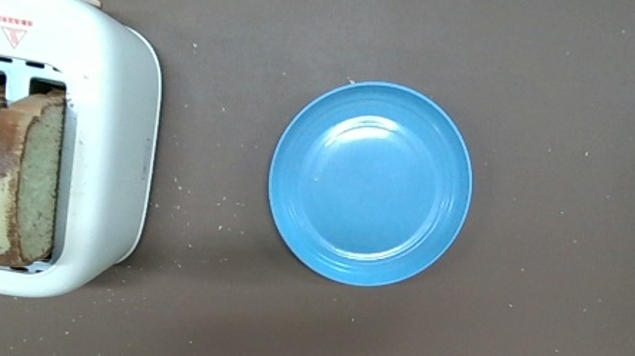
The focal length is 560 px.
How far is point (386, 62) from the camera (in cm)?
54.1
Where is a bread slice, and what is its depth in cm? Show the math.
Pixel: (25, 149)
Edge pixels: (15, 266), (30, 97)
Size in pixels = sqrt((30 - 15)**2 + (266 - 97)**2) = 170 px
Physical size ~ 10.7 cm
Distance from the camera = focal length * physical size / size in pixels = 560 * 10.7 / 170 = 35.2 cm
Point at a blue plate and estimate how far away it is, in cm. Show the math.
Pixel: (371, 166)
Edge pixels: (269, 184), (471, 184)
Size in pixels = 471 - 269 = 202 px
Physical size ~ 19.8 cm
Distance from the camera = focal length * physical size / size in pixels = 560 * 19.8 / 202 = 54.9 cm
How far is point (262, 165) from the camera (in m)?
0.56
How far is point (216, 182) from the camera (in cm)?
56.0
